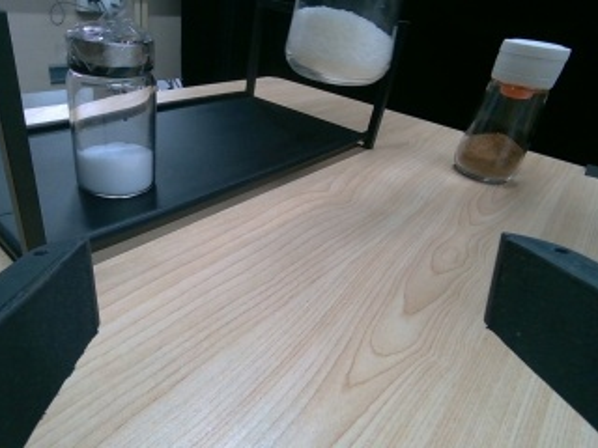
estimated depth of the spice jar: 0.391 metres
the spice jar span across: 0.050 metres
longest side of the spice jar: 0.143 metres
